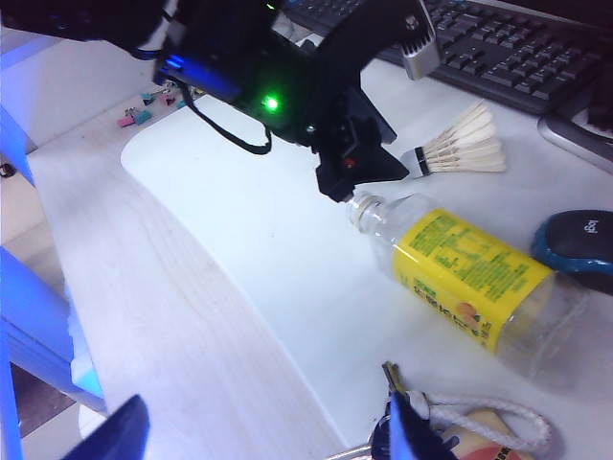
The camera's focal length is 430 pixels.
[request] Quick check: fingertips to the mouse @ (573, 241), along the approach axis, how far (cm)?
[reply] 18.5 centimeters.
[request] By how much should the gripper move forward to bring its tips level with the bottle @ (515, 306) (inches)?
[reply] 5.1 inches.
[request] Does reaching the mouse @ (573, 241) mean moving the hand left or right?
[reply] Right.
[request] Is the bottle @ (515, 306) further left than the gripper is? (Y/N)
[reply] N.
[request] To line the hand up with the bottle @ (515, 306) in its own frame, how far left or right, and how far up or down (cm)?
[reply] 12.2 centimeters to the right / 8.6 centimeters down.
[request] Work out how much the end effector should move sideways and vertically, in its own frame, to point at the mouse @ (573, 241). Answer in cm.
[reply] 17.9 centimeters to the right / 7.8 centimeters down.
